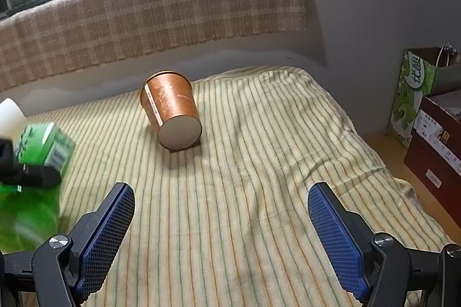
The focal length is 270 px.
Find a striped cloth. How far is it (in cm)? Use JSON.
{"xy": [220, 293], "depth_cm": 16.3}
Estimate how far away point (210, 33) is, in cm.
44.4
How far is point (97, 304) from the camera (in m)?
0.154
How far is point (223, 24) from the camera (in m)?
0.439
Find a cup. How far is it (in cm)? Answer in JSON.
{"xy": [169, 106], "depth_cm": 29.4}
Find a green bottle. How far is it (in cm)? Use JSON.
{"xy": [17, 217], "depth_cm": 13.4}
